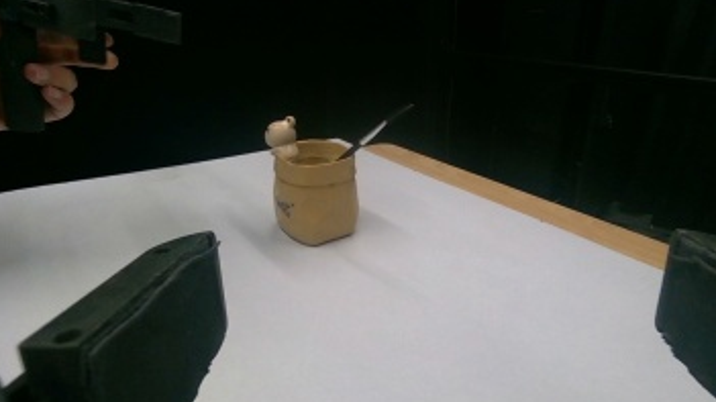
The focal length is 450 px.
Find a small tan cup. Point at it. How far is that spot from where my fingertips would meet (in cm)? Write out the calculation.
Where the fingertips would meet: at (434, 242), depth ≈ 11.2 cm
Small tan cup: at (315, 178), depth ≈ 37.4 cm
Forward = object depth - fingertip depth = 37.4 - 11.2 = 26.2 cm
Right of the fingertips ≈ -7.9 cm
Down from the fingertips ≈ -3.8 cm
Distance = √(forward² + right² + down²) = √(26.2² + (-7.9)² + (-3.8)²) = 27.6 cm
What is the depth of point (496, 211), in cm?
48.4
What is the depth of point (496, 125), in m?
1.721
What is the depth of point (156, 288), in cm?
6.7
